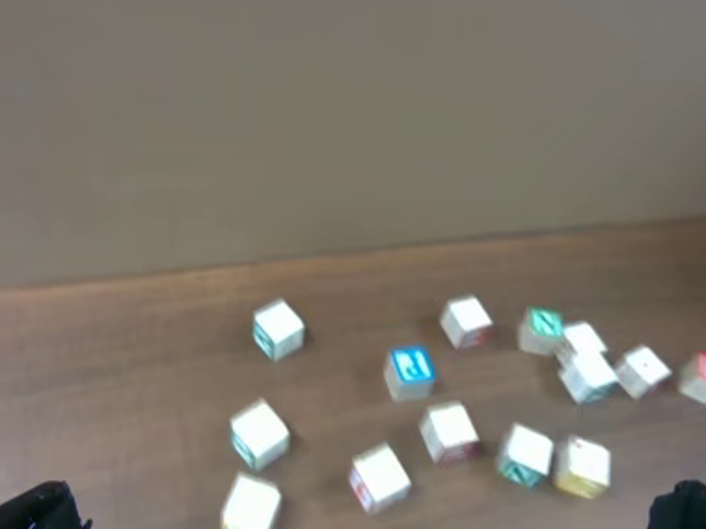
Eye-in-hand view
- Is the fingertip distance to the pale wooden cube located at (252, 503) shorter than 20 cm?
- No.
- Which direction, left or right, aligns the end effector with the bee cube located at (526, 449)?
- Right.
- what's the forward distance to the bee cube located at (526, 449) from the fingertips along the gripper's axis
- 28.8 cm.
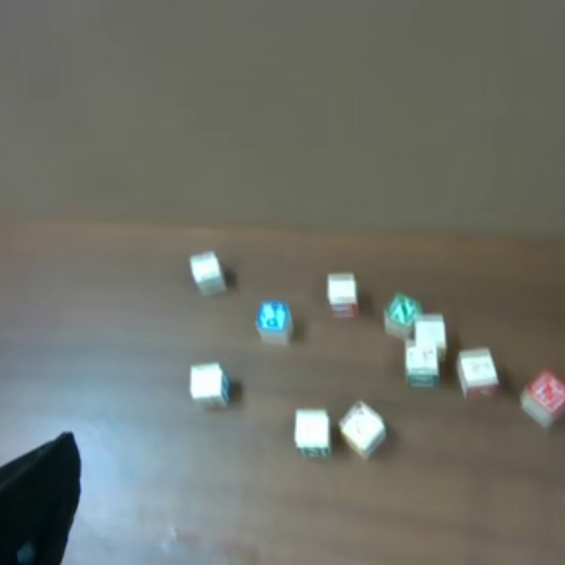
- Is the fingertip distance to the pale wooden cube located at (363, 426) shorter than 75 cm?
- Yes.
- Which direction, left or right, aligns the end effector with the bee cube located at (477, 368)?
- Right.
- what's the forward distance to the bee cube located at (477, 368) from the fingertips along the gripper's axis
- 33.8 cm.
